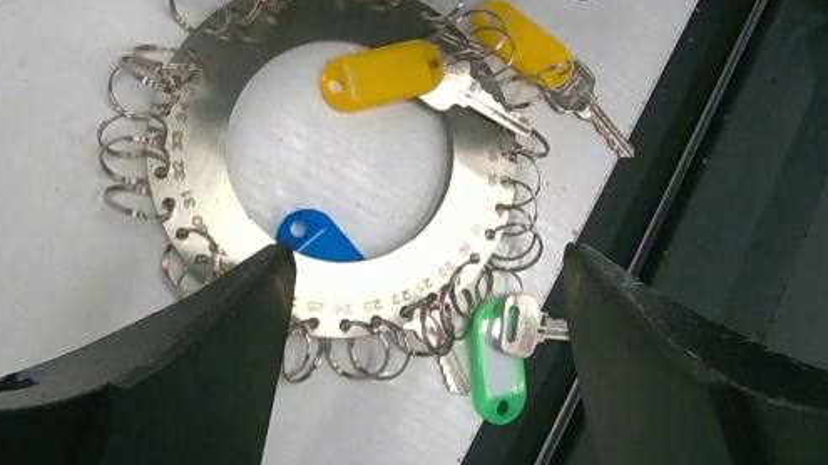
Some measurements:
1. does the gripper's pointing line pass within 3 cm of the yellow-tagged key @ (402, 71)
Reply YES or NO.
NO.
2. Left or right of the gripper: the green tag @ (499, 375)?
right
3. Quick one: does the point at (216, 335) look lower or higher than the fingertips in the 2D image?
Lower.
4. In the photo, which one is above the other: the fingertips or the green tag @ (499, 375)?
The fingertips.
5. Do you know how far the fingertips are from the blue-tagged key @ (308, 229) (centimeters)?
10.0
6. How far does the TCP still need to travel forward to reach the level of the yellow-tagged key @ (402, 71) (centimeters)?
11.3
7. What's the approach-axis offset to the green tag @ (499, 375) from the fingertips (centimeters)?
2.1
